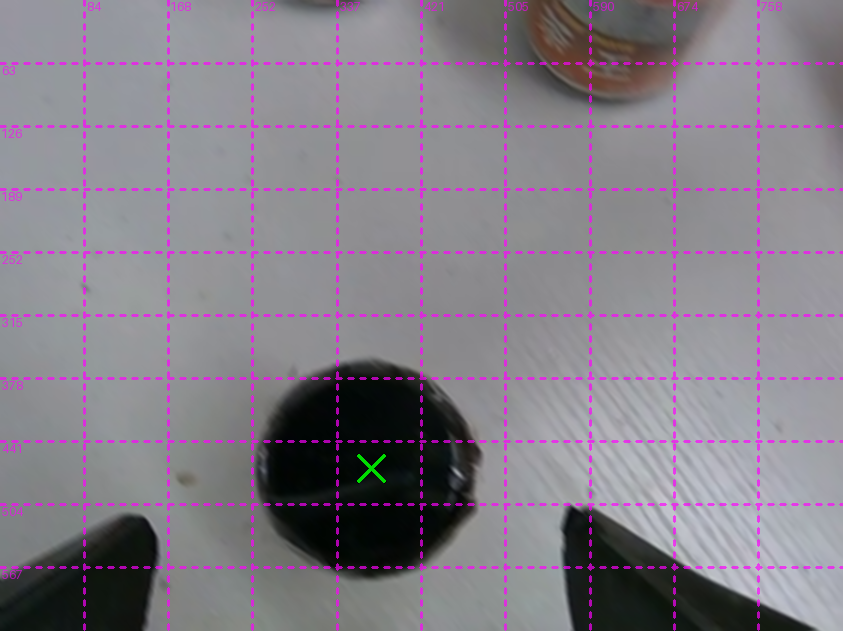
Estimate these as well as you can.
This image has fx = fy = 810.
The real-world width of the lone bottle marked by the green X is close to 4.1 cm.
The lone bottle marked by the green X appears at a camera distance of 14.9 cm.
